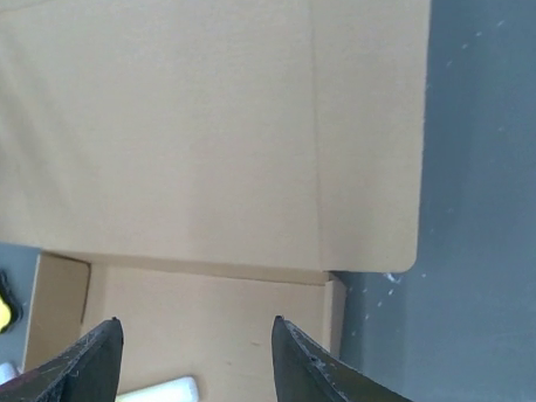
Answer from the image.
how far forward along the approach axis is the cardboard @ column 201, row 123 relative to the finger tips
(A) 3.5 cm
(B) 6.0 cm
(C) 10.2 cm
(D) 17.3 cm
(D)

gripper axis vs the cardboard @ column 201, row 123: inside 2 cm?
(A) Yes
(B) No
(B)

